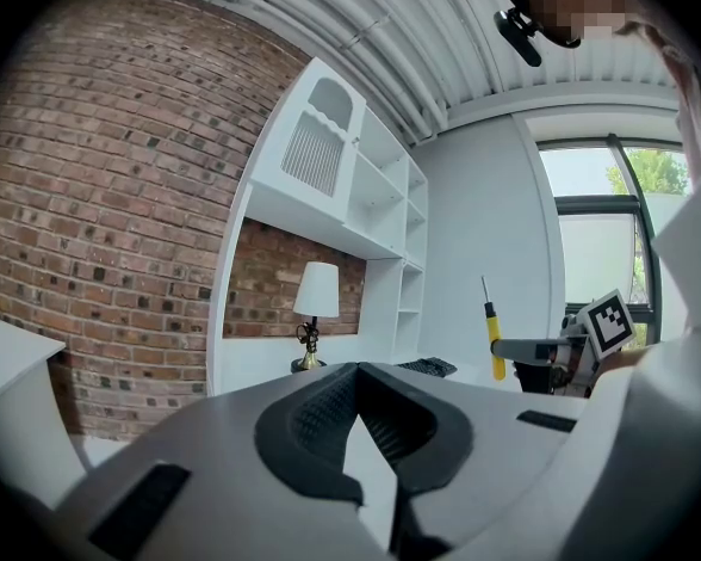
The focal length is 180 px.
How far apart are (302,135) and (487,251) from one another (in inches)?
47.29

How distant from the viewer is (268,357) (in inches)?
24.14

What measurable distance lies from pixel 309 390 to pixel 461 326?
48.24 inches

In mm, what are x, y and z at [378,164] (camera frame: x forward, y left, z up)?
(981, -169, 714)

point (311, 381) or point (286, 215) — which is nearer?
point (311, 381)

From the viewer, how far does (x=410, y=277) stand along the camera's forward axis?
1.069m

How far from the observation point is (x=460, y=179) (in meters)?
1.175

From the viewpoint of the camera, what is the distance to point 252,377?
1.523 feet

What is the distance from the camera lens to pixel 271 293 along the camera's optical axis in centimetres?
70.9

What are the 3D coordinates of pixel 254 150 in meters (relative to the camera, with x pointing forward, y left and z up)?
(0.485, 0.323, 0.431)

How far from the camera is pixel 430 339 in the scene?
1137 millimetres

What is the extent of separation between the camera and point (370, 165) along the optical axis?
66.1cm

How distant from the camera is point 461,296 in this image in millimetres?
1061

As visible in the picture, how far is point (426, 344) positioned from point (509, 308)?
1.921ft

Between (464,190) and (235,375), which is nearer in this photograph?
(235,375)

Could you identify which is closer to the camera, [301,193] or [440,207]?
[301,193]

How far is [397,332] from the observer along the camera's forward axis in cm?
106.9

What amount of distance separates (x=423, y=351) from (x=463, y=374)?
47.3 centimetres

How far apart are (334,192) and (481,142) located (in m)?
1.545

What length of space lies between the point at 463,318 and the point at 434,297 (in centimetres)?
23.6

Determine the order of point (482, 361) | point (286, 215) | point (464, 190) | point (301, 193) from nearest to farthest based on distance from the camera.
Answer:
1. point (301, 193)
2. point (286, 215)
3. point (482, 361)
4. point (464, 190)

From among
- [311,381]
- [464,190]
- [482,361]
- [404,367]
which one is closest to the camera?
[311,381]

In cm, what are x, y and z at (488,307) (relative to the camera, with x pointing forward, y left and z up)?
(23.3, -20.9, -4.2)
